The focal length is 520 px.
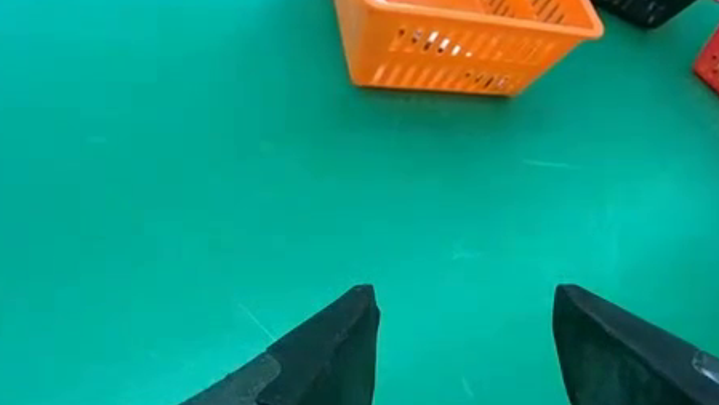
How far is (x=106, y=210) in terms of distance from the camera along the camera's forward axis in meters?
0.19

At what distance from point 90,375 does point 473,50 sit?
186mm

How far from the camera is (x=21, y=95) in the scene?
20.1cm

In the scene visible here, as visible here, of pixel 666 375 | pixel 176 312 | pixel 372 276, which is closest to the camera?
pixel 666 375

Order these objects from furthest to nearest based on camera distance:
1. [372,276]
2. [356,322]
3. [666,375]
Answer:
[372,276] → [356,322] → [666,375]

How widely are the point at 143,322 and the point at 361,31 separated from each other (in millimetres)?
134

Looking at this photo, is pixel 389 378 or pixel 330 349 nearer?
pixel 330 349

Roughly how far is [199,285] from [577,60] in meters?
0.25

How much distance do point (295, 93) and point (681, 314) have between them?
8.04 inches

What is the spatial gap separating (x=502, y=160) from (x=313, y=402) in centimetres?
20.3

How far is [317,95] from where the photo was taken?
0.780 ft

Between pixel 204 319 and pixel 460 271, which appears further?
pixel 460 271

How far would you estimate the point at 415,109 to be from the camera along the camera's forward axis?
25.0 centimetres

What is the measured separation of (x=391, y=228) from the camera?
212mm

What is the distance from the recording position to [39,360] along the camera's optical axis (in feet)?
0.52

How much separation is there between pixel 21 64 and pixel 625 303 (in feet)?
0.86

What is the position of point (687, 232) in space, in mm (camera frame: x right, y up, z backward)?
(173, -16, -255)

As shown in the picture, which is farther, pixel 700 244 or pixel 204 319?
pixel 700 244

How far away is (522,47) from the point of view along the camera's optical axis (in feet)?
0.74

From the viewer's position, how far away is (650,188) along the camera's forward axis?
0.27m

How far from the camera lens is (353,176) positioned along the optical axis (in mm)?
220

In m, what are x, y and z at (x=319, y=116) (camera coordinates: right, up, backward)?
(-0.017, 0.038, -0.232)

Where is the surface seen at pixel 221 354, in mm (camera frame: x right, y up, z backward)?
(-44, -49, -170)
